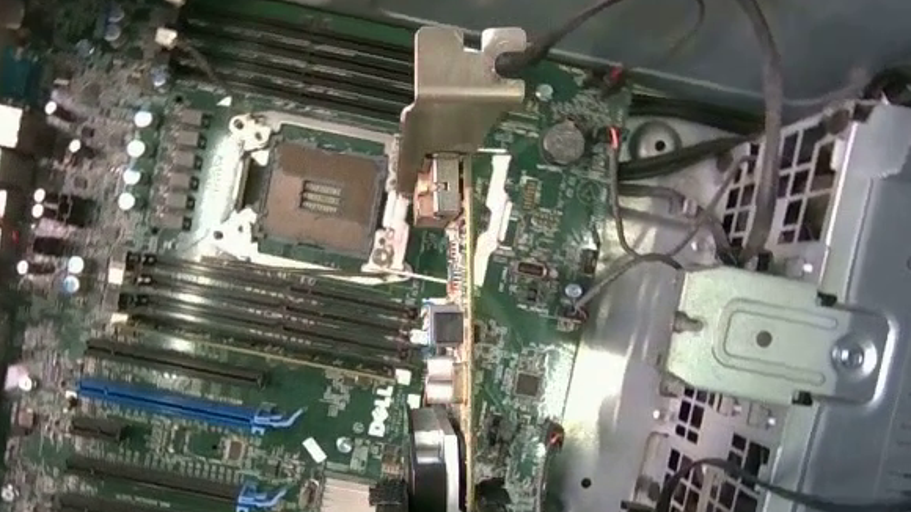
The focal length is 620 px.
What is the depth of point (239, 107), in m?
0.308
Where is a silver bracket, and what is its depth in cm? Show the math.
Location: (756, 336)
Opposite edges: (675, 319), (880, 362)
Apparent size = sqrt((880 - 675)^2 + (362 - 319)^2) = 209 px
Actual size: about 8.4 cm
Depth = focal length * actual size / apparent size = 620 * 8.4 / 209 = 24.9 cm
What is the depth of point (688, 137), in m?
0.333
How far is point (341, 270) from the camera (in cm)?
31.2
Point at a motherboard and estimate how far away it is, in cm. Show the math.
Location: (239, 310)
Opposite edges: (17, 273), (568, 373)
Apparent size = sqrt((568 - 17)^2 + (373 - 273)^2) = 560 px
Actual size: about 28.0 cm
Depth = focal length * actual size / apparent size = 620 * 28.0 / 560 = 31.0 cm
